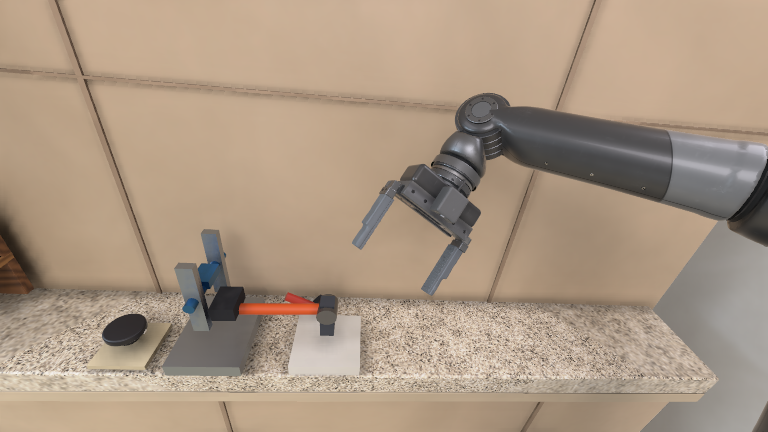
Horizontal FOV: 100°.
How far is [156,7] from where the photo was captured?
50.7 centimetres

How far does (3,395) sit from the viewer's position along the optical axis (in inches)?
25.41

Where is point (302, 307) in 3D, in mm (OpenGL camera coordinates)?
(-159, -179, -635)

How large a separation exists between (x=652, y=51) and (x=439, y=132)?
0.394m

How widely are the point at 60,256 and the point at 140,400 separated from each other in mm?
379

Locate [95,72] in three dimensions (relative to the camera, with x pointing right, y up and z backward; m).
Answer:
(-0.489, 0.243, -0.550)

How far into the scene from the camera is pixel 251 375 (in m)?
0.654

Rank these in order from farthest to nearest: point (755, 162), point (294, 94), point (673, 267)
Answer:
point (673, 267)
point (294, 94)
point (755, 162)

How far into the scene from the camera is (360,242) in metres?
0.395

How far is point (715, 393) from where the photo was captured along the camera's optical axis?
3.404ft

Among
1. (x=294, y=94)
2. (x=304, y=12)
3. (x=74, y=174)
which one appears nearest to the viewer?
(x=304, y=12)

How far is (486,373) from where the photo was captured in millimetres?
703

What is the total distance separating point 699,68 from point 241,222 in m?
0.945

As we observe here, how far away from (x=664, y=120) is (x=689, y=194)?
1.461ft

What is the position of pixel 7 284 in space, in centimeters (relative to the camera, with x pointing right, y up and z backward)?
(-82.8, -15.1, -71.4)

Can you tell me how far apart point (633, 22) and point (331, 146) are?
0.566 meters

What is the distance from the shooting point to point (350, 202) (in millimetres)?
706

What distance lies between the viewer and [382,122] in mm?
618

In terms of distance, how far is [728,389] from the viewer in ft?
3.291

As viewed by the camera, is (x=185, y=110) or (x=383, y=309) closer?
(x=185, y=110)

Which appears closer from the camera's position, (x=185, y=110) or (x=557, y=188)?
(x=185, y=110)

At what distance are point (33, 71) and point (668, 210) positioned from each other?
1.286 metres

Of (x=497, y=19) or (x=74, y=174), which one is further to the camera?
(x=74, y=174)
